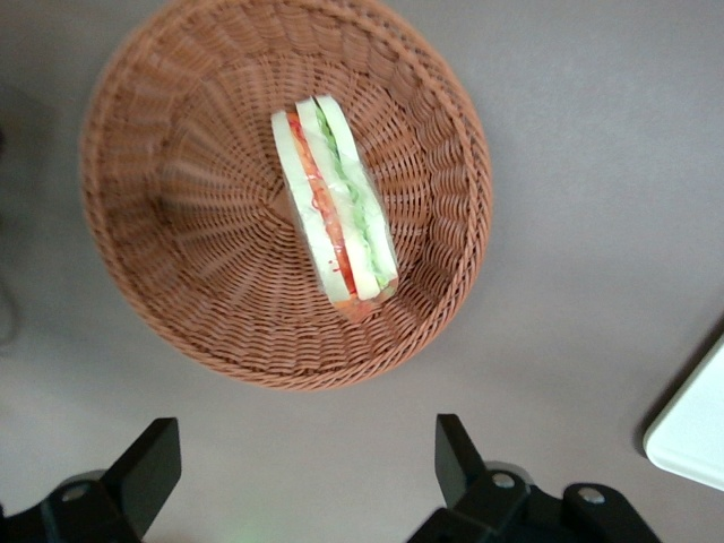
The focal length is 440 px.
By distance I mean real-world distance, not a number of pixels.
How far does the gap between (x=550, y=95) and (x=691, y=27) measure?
0.323 ft

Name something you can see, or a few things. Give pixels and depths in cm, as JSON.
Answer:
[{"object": "basket", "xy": [158, 272], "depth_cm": 35.6}, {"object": "sandwich", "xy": [335, 216], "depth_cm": 26.9}]

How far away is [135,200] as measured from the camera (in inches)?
13.25

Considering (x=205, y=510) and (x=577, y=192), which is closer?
(x=577, y=192)

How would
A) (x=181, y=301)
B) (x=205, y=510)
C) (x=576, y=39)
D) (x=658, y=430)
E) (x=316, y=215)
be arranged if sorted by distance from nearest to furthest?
(x=316, y=215)
(x=576, y=39)
(x=181, y=301)
(x=658, y=430)
(x=205, y=510)

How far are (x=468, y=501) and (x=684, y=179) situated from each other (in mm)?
353

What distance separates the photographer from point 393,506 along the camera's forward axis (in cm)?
47.7

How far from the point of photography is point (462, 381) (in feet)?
1.36

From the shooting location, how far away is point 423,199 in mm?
339

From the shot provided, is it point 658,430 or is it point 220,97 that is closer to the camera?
point 220,97

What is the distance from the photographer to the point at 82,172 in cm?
30.6

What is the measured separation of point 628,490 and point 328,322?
0.36 metres

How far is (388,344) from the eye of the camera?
351 millimetres

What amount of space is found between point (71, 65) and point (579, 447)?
1.834 ft

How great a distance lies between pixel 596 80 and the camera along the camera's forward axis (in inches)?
12.48

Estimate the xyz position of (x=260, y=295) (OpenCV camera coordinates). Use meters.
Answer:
(-0.090, 0.016, 0.379)

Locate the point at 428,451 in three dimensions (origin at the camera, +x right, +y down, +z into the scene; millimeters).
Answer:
(64, 178, 447)

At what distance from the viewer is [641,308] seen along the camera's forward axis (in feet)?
1.24
